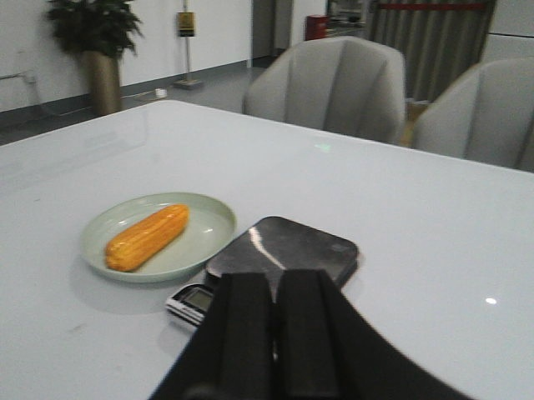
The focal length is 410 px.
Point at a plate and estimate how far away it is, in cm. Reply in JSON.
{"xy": [209, 232], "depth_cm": 56.4}
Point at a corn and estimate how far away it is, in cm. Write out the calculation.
Position in the image: (145, 237)
Opposite edges: (108, 265), (187, 206)
Span in the image = sqrt((187 - 108)**2 + (265 - 206)**2) = 99 px
Actual span ~ 13.1 cm
Distance = focal length * actual span / span in the image = 410 * 13.1 / 99 = 54.3 cm
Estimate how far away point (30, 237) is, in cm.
56.7
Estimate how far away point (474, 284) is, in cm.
48.5
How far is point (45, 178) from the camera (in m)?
0.73
